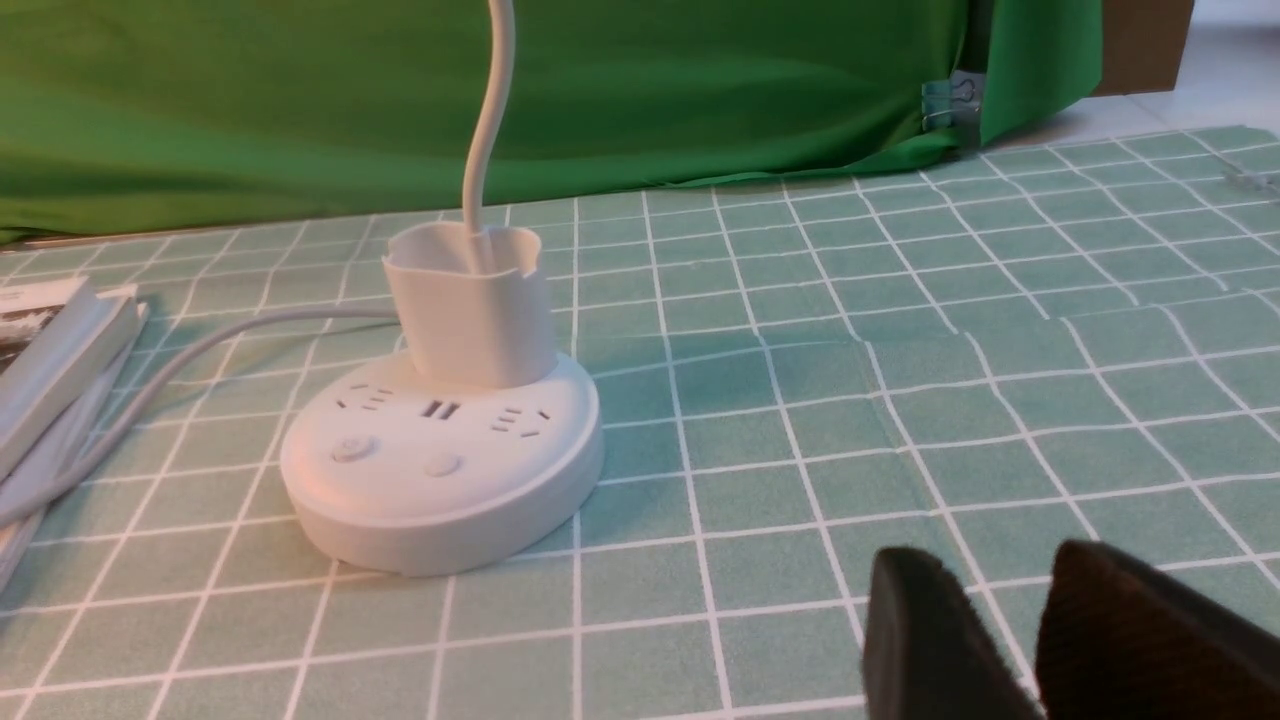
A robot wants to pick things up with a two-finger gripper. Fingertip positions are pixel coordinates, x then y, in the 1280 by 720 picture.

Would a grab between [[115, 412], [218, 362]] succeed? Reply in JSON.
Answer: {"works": false, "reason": "slips"}

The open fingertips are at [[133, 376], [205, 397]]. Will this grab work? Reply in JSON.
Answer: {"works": true}

